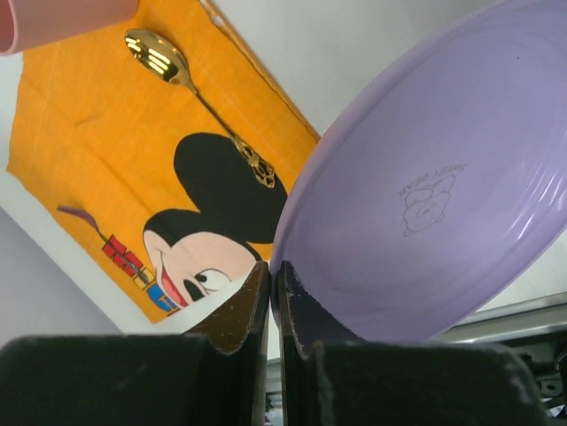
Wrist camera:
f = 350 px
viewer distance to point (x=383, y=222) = 16.0 cm.
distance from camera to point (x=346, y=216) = 15.0 cm.
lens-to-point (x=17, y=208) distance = 74.7 cm.
